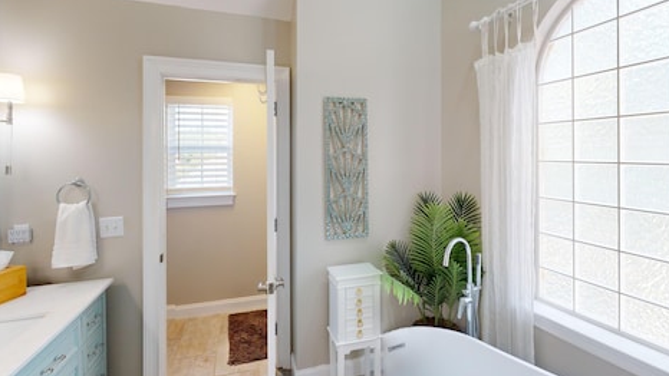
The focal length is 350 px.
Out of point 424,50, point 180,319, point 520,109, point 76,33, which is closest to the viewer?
point 520,109

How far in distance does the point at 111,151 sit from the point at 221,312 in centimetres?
205

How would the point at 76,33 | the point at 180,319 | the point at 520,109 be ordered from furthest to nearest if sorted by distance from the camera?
the point at 180,319 → the point at 76,33 → the point at 520,109

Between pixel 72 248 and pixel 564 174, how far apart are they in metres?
2.80

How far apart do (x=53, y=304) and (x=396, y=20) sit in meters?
2.72

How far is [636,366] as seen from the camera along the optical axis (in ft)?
4.47

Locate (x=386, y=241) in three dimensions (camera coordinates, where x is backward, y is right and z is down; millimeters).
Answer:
(-2558, 389, 400)

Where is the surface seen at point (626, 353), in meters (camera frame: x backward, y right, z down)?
(-1.40, 1.21, 0.69)

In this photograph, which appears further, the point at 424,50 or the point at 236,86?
the point at 236,86

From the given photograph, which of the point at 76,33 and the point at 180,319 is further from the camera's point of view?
the point at 180,319

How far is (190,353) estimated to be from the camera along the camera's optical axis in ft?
9.32

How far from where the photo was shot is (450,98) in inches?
100

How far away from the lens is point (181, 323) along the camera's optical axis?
340 centimetres

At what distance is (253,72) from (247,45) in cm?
20

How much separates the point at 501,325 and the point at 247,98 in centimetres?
304

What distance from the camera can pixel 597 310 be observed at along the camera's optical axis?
1683 mm

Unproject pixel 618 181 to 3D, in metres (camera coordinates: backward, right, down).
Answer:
(-1.60, 1.32, -0.03)

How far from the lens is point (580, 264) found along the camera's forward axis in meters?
1.77

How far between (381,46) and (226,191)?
210cm

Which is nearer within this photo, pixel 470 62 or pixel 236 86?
pixel 470 62

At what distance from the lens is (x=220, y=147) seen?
3626mm

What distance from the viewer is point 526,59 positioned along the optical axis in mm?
1786

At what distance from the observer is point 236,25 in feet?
8.19
